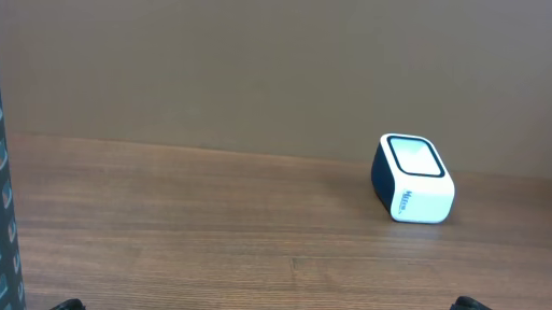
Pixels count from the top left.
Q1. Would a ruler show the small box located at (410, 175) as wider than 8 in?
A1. No.

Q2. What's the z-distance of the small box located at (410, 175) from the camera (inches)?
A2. Somewhere near 18.4 in.

